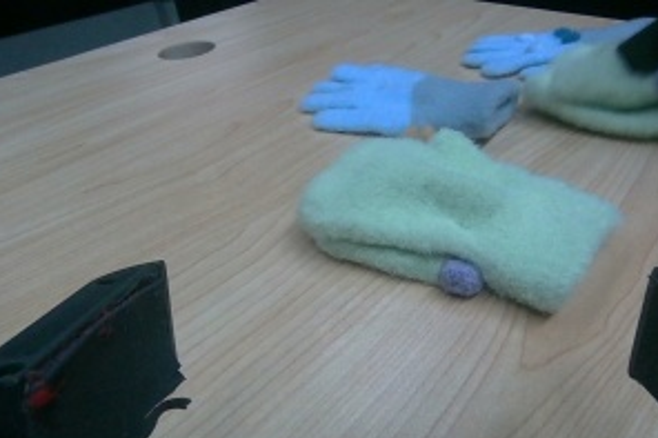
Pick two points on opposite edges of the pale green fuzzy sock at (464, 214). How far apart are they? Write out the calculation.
Real span ≈ 10.7 cm
Edges: (323, 173), (596, 253)
Span in the image = sqrt((596 - 323)^2 + (253 - 173)^2) = 284 px
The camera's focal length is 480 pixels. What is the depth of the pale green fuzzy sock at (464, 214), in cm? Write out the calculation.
Distance from the camera = focal length * real span / span in the image = 480 * 10.7 / 284 = 18.1 cm
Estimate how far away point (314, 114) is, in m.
0.303
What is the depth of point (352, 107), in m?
0.289
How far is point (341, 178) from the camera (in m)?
0.193
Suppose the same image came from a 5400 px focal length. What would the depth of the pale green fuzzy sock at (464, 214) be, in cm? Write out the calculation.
Distance from the camera = focal length * real span / span in the image = 5400 * 10.7 / 284 = 203.5 cm
